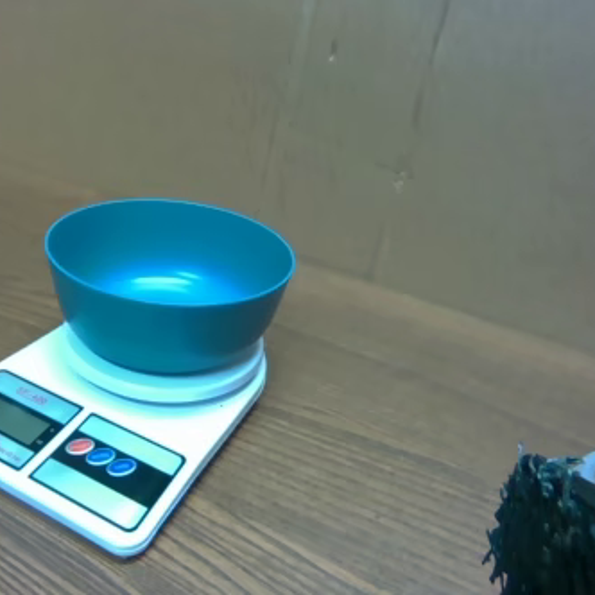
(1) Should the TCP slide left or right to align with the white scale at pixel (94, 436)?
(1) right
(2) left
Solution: (2) left
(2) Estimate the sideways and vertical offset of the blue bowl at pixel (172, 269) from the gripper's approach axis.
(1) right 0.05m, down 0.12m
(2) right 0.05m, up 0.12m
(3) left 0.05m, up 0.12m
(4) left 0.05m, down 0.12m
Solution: (4) left 0.05m, down 0.12m
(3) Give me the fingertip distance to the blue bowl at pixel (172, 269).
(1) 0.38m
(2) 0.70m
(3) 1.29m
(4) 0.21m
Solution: (1) 0.38m
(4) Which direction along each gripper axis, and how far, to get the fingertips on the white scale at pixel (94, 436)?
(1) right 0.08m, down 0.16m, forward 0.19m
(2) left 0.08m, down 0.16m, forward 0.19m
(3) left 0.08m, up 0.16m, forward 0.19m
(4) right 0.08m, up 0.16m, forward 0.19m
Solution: (2) left 0.08m, down 0.16m, forward 0.19m
